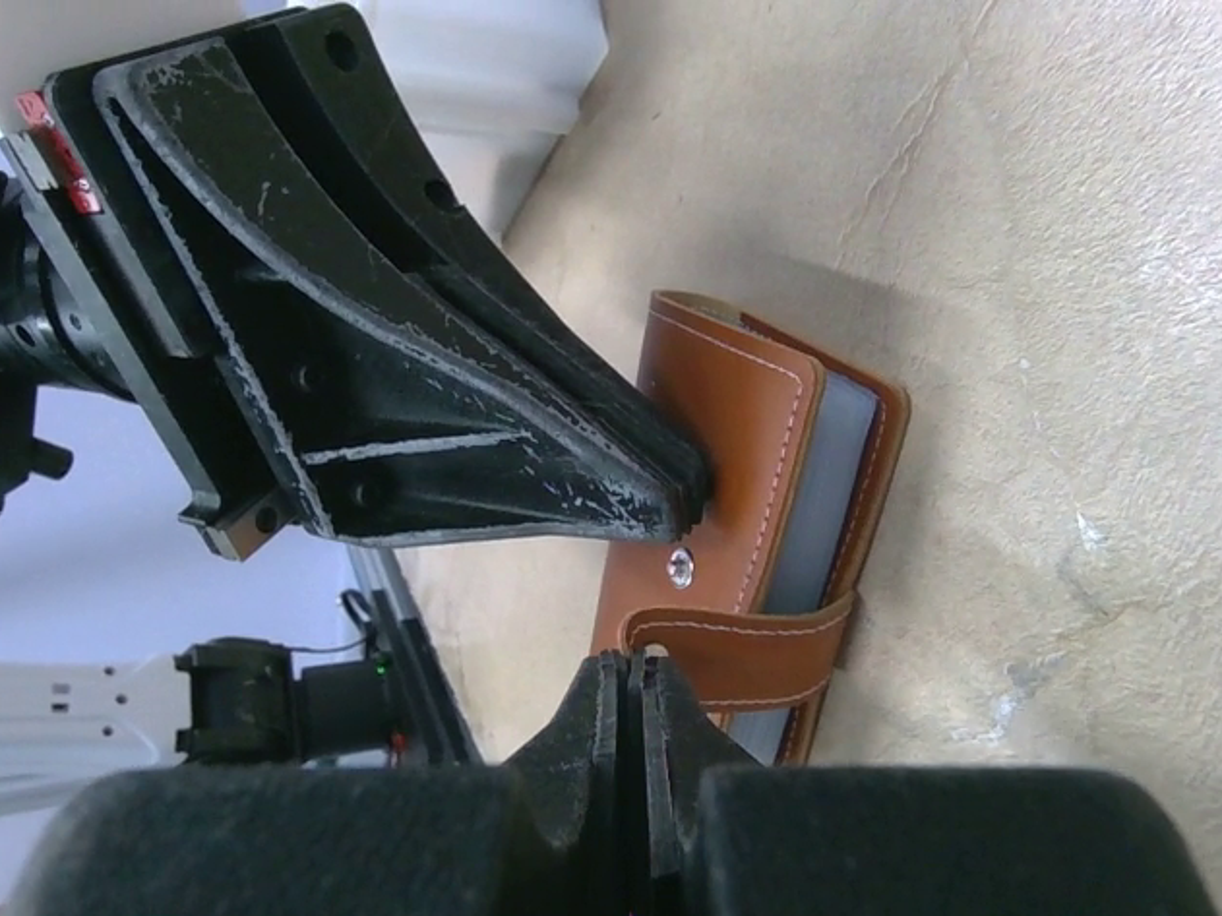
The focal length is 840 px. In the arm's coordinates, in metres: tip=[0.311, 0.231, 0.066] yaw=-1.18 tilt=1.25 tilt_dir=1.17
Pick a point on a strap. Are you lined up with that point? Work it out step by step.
Strap: pixel (752, 657)
Where the gripper would land if it went straight down: (756, 611)
Offset right in the image ≈ 0.004 m
Offset up in the image ≈ -0.008 m
Image right, in the arm's axes = (cos(yaw), sin(yaw)) = (cos(-1.18), sin(-1.18)) = (0.381, -0.925)
Image up, in the arm's axes = (-sin(yaw), cos(yaw)) = (0.925, 0.381)
Move = offset right × image right + offset up × image up = 0.004 × (0.381, -0.925) + (-0.008) × (0.925, 0.381) = (-0.006, -0.007) m
Target = tip + move = (0.311, 0.231) + (-0.006, -0.007) = (0.305, 0.224) m
Length of the move = √((-0.006)² + (-0.007)²) = 0.009 m
Lined up (within 0.02 m)? 0.009 < 0.02, so yes
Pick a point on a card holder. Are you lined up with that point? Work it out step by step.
Card holder: pixel (734, 378)
Where the gripper would land if it went straight down: (756, 611)
Offset right in the image ≈ -0.008 m
Offset up in the image ≈ 0.043 m
Image right, in the arm's axes = (cos(yaw), sin(yaw)) = (cos(-1.18), sin(-1.18)) = (0.381, -0.925)
Image up, in the arm's axes = (-sin(yaw), cos(yaw)) = (0.925, 0.381)
Move = offset right × image right + offset up × image up = -0.008 × (0.381, -0.925) + 0.043 × (0.925, 0.381) = (0.037, 0.024) m
Target = tip + move = (0.311, 0.231) + (0.037, 0.024) = (0.348, 0.255) m
Length of the move = √(0.037² + 0.024²) = 0.044 m
Lined up (within 0.02 m)? 0.044 ≥ 0.02, so no
